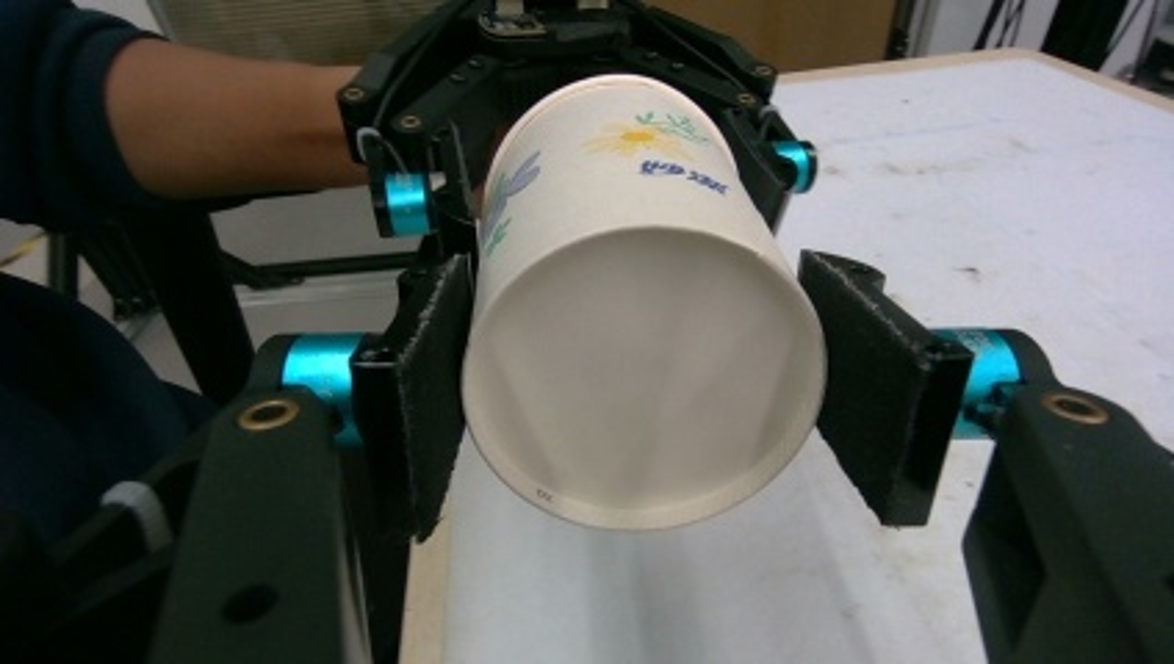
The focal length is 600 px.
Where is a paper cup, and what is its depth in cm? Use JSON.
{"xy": [646, 352], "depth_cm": 8.4}
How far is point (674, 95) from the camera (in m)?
0.128
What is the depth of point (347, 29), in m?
2.009
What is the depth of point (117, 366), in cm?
31.0
